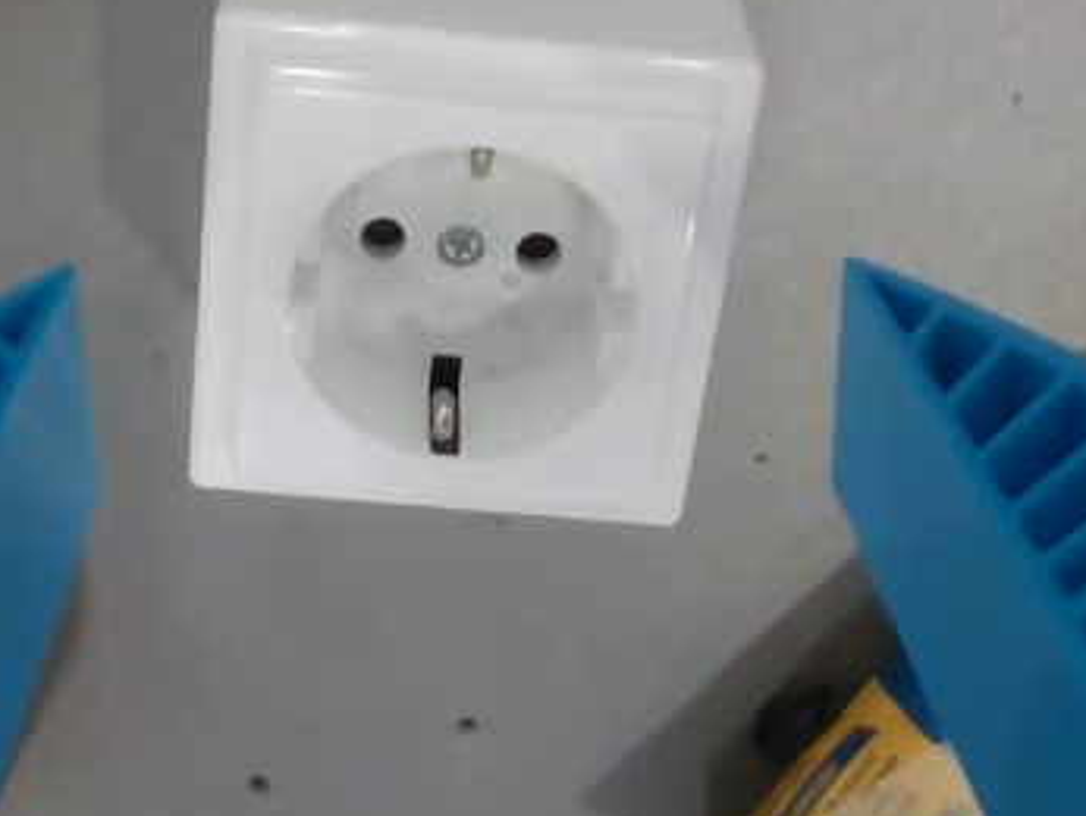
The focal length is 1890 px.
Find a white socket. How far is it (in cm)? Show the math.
Pixel: (484, 127)
Opposite edges: (204, 191), (729, 238)
Span in pixels = sqrt((729 - 204)^2 + (238 - 191)^2) = 527 px
Actual span: about 6.0 cm
Distance from the camera = focal length * actual span / span in pixels = 1890 * 6.0 / 527 = 21.5 cm
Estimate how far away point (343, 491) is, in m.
0.228
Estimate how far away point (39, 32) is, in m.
0.252
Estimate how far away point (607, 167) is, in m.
0.211
